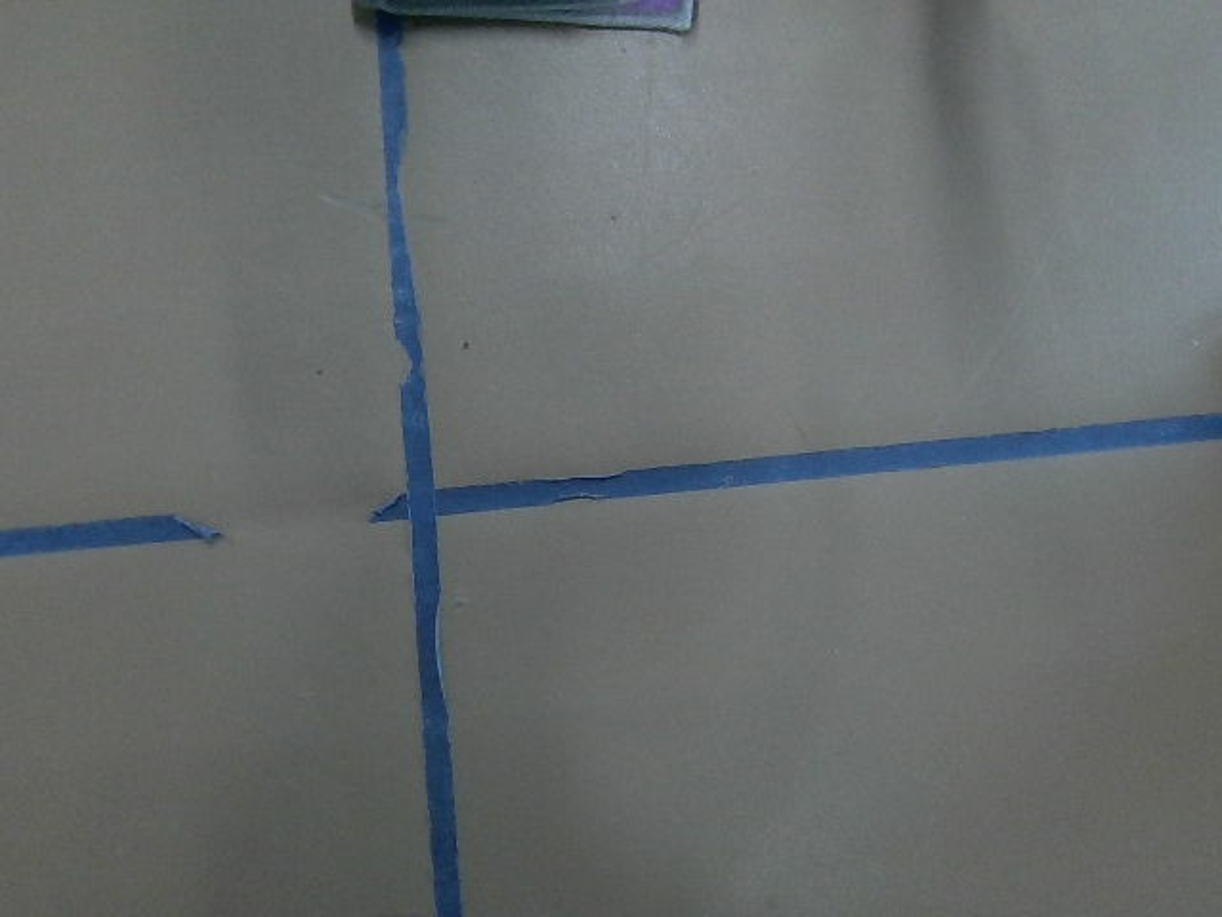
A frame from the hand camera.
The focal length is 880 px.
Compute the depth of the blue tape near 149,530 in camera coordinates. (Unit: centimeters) 32.3 cm
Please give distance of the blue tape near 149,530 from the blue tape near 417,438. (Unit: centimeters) 10.3 cm
